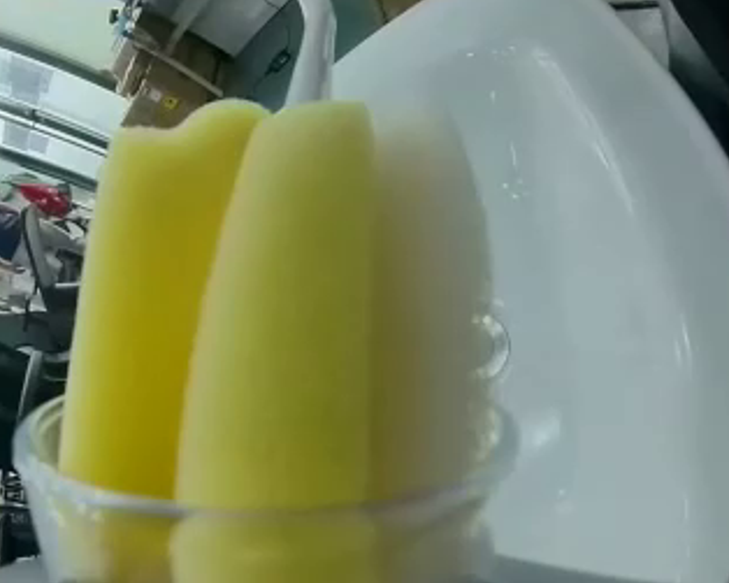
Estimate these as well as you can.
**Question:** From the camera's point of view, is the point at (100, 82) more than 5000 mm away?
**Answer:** No.

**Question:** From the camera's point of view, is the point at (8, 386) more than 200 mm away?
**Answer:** Yes.

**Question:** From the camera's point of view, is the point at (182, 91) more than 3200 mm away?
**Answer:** No.

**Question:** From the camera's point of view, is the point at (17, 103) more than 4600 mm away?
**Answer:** No.

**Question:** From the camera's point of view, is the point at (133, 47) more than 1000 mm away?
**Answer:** Yes.

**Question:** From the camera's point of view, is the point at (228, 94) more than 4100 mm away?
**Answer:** No.

